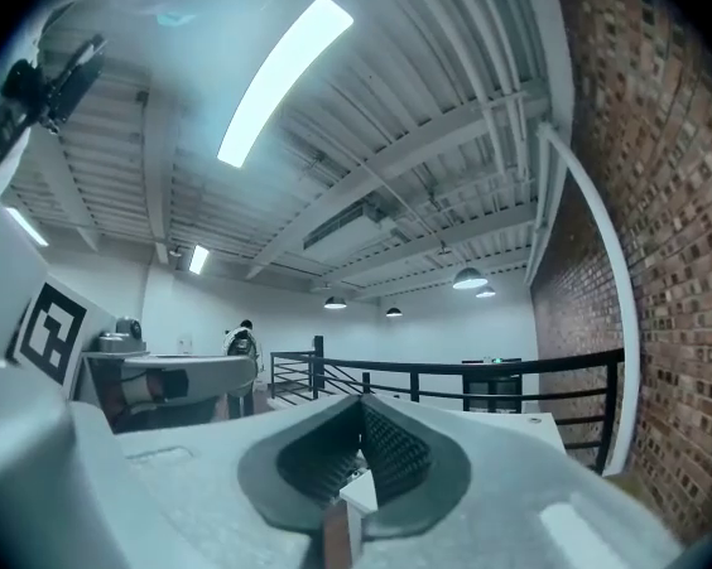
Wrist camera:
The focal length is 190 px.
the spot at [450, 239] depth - 303 cm
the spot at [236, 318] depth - 399 cm
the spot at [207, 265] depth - 374 cm
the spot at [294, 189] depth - 226 cm
